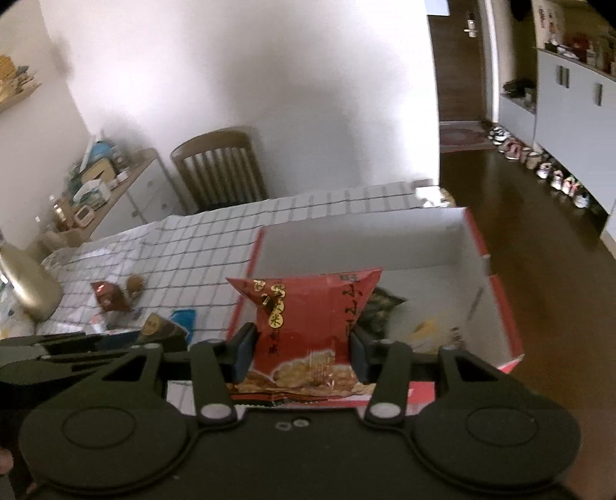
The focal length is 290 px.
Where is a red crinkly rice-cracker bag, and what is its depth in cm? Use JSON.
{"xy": [307, 316], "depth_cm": 12.5}
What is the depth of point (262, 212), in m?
0.61
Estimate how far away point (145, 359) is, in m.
0.08
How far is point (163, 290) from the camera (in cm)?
51.9
